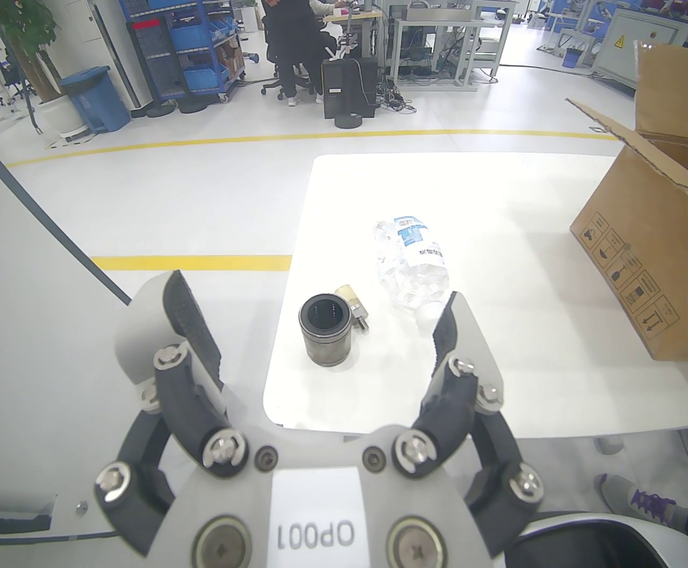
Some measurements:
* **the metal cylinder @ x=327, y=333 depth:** 0.236 m.
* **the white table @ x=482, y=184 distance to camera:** 0.507 m.
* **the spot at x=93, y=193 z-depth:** 1.800 m.
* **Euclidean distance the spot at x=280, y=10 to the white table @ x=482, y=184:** 2.913 m.
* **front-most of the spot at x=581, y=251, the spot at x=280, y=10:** The spot at x=581, y=251.
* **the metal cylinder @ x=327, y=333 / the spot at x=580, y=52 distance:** 6.224 m.
